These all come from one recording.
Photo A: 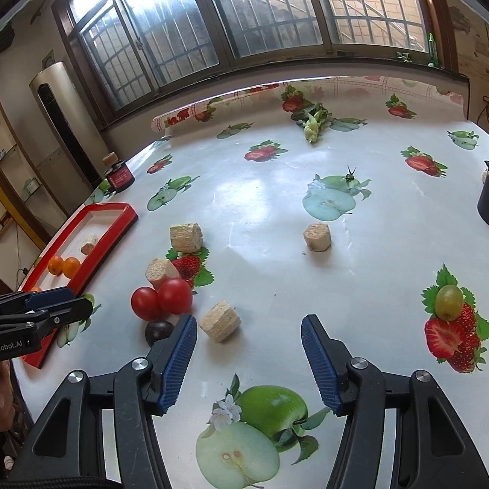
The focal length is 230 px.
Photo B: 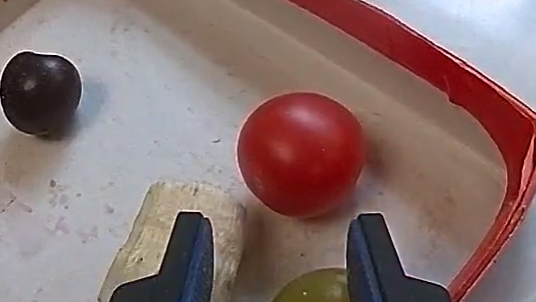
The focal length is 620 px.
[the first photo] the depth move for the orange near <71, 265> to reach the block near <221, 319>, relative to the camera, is closer
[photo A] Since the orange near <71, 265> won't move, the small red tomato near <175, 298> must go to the left in the image to meet it.
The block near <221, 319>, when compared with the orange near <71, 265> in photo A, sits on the right.
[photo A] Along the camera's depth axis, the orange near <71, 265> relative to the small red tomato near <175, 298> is farther.
